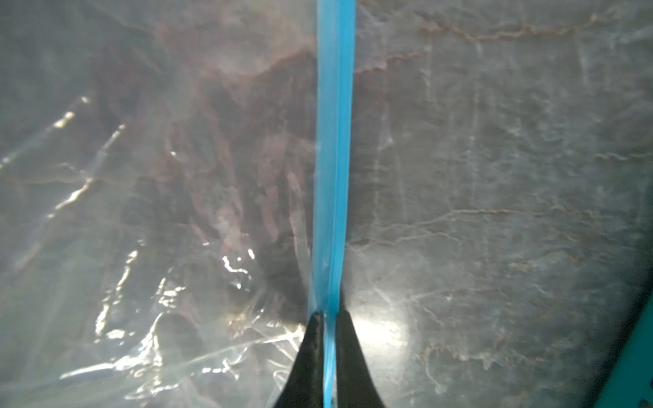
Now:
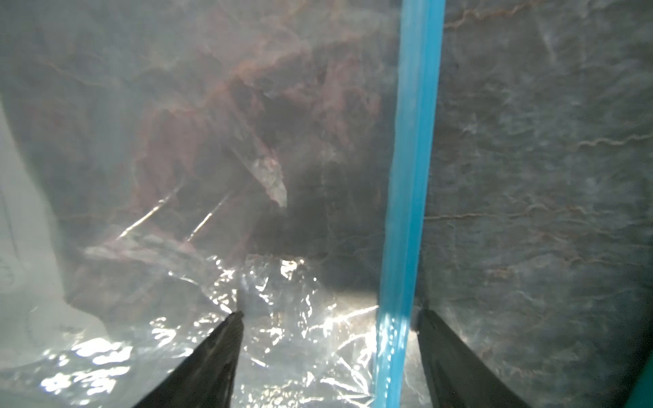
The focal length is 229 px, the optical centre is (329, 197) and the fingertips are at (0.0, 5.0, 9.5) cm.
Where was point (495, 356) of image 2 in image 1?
[507, 345]
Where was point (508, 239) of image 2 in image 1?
[531, 236]
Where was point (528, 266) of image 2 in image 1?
[544, 261]
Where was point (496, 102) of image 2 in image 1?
[538, 110]
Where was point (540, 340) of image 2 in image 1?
[545, 330]
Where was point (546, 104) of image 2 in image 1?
[575, 117]
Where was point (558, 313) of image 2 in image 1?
[562, 305]
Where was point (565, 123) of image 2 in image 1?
[587, 137]
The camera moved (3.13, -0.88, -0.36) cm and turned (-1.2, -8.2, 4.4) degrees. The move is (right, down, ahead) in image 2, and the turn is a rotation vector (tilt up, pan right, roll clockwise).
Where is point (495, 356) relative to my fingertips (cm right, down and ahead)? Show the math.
Match in image 1: (507, 345)
Lens distortion: small
Corrected for the turn = (507, 345) rotated by (1.2, 8.2, -4.4) degrees = (576, 341)
Disparity in x = 576 - 495 = 81 px
Pixels from centre = 576 - 329 = 247 px
Depth = (focal length × move right - pixels from centre × move ahead) / disparity = (229 × 3.13 - 247 × (-0.36)) / 81 = (716.77 - (-88.92)) / 81 = 805.69 / 81 = 9.9 cm
Right of the camera ≈ 7.2 cm
Down from the camera ≈ 6.5 cm
Offset = (right, down, depth) - fingertips = (7.2, 6.5, 9.9) - (0.0, 5.0, 9.5) = (7.2, 1.5, 0.4) cm
Is that point where the fingertips would close? no
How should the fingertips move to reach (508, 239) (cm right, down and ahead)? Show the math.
Match in image 1: (531, 236)
Lens distortion: small
Corrected for the turn = (531, 236) rotated by (1.2, 8.2, -4.4) degrees = (600, 217)
Disparity in x = 600 - 508 = 92 px
Pixels from centre = 600 - 329 = 271 px
Depth = (focal length × move right - pixels from centre × move ahead) / disparity = (229 × 3.13 - 271 × (-0.36)) / 92 = (716.77 - (-97.56)) / 92 = 814.33 / 92 = 8.9 cm
Right of the camera = (x - centre x) × depth / focal length = (508 - 329) × 8.9 / 229 = 7.0 cm
Down from the camera = (y - centre y) × depth / focal length = (239 - 197) × 8.9 / 229 = 1.6 cm
Offset = (right, down, depth) - fingertips = (7.0, 1.6, 8.9) - (0.0, 5.0, 9.5) = (7.0, -3.4, -0.6) cm
Is that point where the fingertips would close? no
